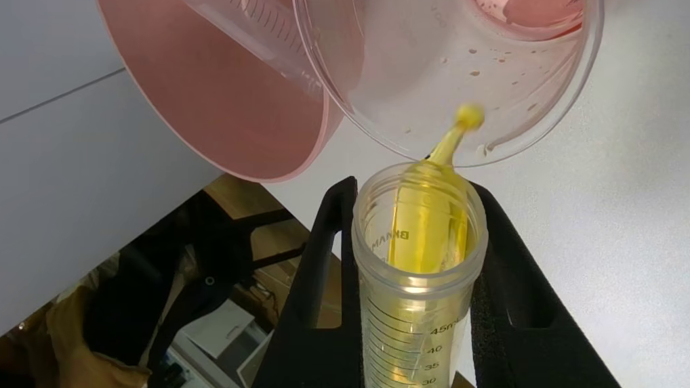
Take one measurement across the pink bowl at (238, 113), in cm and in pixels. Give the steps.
Real span ≈ 14.1 cm
Edge pixels: (97, 1), (312, 160)
Apparent span = √((312 − 97)² + (160 − 1)²) = 267 px
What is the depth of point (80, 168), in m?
0.447
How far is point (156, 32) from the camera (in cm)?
25.0
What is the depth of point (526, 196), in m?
0.248
